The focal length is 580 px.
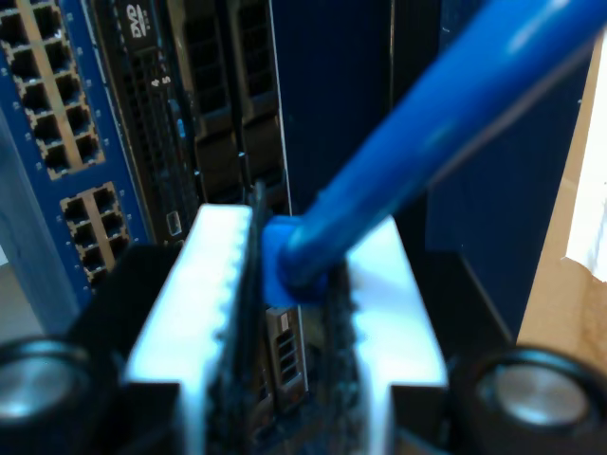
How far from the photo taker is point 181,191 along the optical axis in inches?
11.89

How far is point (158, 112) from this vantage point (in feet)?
0.91

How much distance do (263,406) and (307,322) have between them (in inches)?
2.66

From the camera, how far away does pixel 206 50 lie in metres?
0.28

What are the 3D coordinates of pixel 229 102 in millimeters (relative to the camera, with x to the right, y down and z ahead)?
(-41, -63, 299)

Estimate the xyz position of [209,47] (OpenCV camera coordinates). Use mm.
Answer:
(-48, -85, 278)

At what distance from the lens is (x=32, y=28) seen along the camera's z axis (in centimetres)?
23.1

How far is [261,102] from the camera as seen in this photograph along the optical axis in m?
0.31

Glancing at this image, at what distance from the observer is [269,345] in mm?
373

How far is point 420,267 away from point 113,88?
211 millimetres

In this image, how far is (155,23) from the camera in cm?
25.4

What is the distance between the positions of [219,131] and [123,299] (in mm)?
231

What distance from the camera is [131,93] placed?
264 mm

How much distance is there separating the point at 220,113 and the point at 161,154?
0.122ft

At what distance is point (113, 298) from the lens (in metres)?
0.08

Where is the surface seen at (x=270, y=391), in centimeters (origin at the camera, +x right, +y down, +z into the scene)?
(-2.7, 11.5, 39.9)
